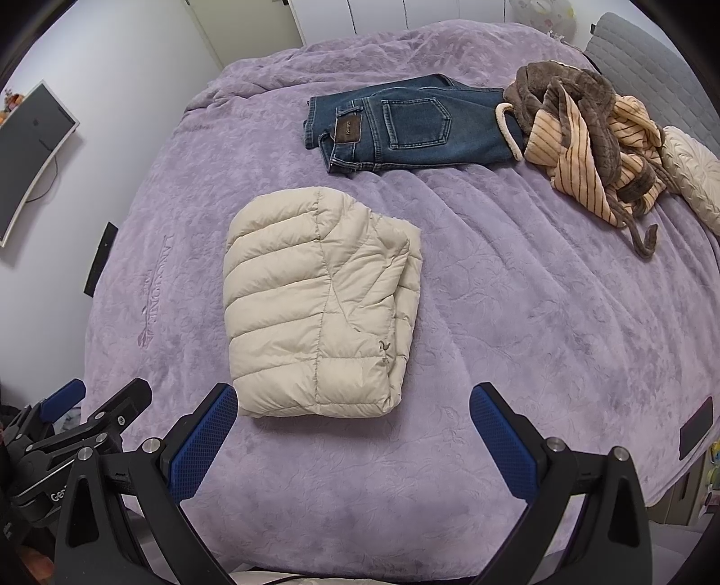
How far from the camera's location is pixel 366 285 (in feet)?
0.95

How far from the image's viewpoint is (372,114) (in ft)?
1.27

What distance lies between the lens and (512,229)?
0.34 m

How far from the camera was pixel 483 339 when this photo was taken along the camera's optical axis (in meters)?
0.29

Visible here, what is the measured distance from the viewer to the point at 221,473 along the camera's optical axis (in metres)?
0.29

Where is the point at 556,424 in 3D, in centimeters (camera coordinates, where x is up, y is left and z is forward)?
(-13.7, -23.8, 23.9)

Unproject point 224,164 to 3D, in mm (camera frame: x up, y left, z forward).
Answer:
(324, 293, 522)

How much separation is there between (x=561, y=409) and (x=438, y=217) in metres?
0.30

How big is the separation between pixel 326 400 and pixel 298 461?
10.9 centimetres

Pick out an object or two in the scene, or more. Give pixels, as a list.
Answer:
- cream cushion (693, 176)

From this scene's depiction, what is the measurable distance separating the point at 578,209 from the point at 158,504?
579 millimetres

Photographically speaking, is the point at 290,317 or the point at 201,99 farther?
the point at 201,99

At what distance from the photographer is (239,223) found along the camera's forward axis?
325 mm

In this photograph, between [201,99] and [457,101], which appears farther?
[201,99]

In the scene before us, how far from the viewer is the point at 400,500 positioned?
9.56 inches

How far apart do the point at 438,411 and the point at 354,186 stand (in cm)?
34.9

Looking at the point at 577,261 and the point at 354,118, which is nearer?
the point at 577,261

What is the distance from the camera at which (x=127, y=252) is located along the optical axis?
0.49 meters
